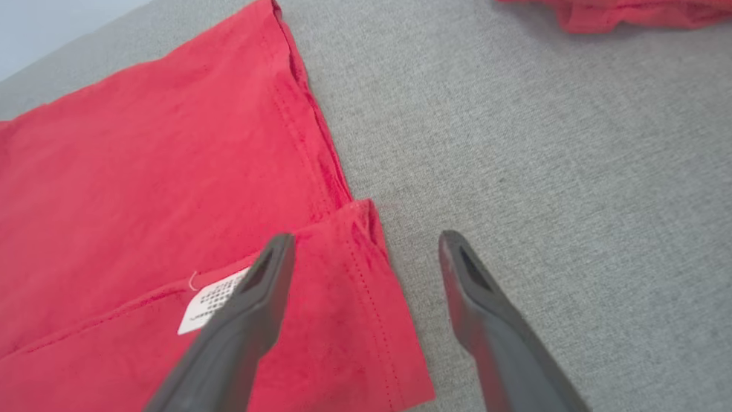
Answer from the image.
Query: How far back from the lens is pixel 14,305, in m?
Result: 0.204 metres
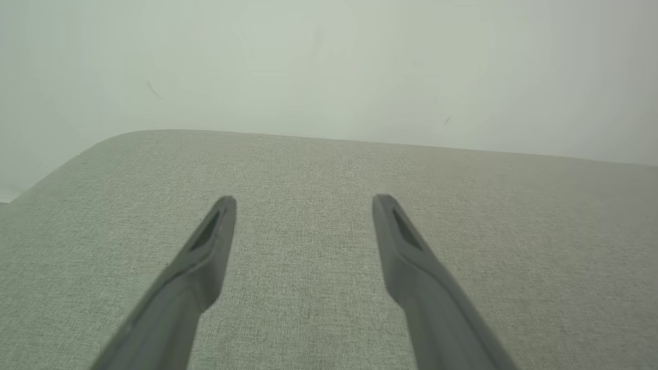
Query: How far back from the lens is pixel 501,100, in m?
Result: 0.661 metres
